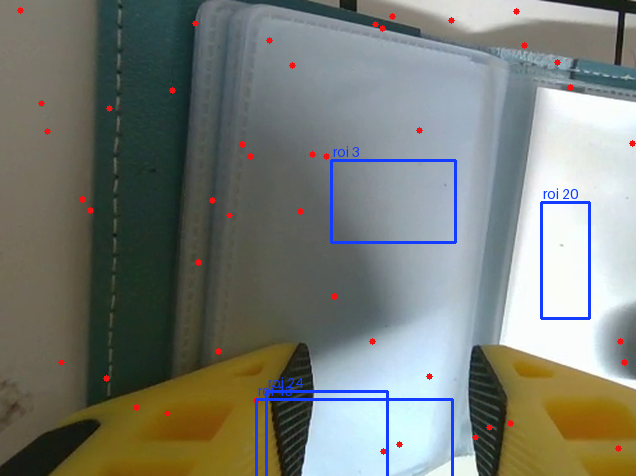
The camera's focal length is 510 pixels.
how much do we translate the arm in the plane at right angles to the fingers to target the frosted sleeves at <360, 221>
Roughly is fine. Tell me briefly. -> Move 0 inches left and 1 inch up.
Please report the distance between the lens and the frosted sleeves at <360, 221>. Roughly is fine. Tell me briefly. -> Roughly 4 inches from the viewpoint.
